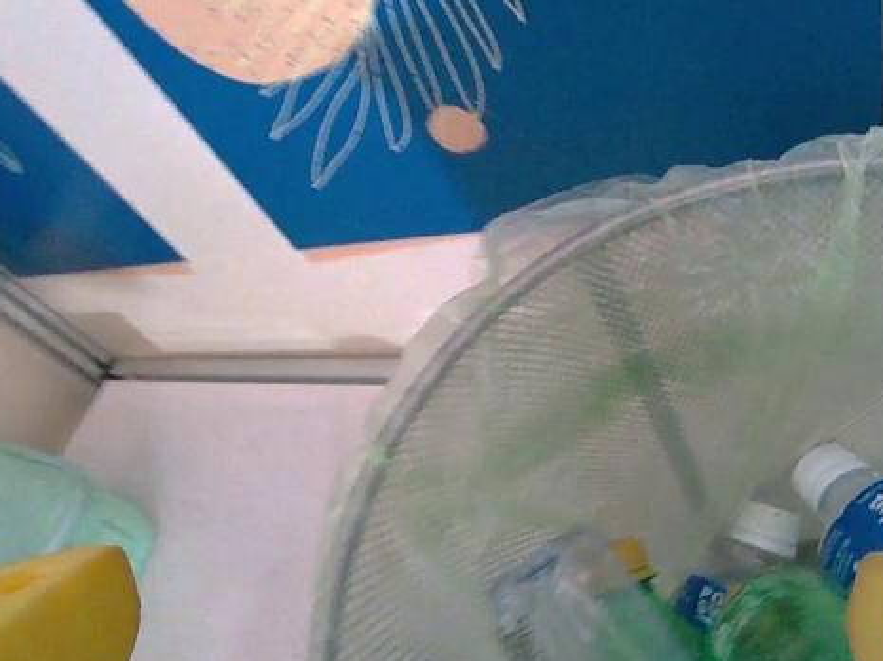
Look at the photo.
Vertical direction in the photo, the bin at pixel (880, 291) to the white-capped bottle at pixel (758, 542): down.
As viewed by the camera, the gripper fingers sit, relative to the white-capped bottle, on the left.
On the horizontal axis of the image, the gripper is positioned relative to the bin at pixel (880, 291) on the left.
